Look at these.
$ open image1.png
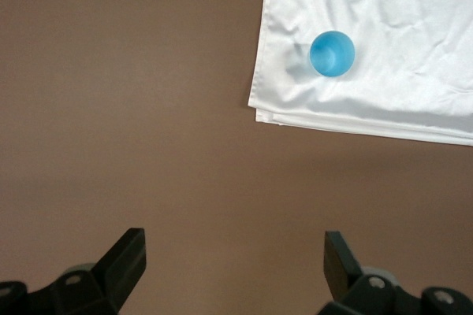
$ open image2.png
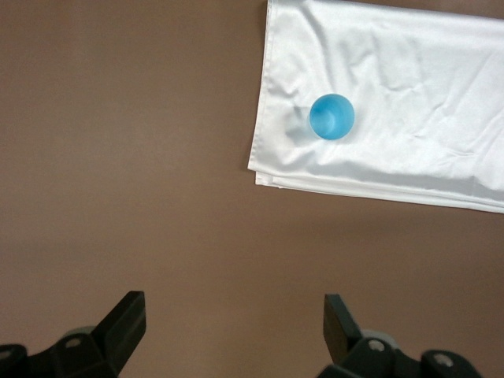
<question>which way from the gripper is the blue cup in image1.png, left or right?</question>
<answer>Right.</answer>
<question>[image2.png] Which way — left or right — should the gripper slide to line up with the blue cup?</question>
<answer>Right.</answer>
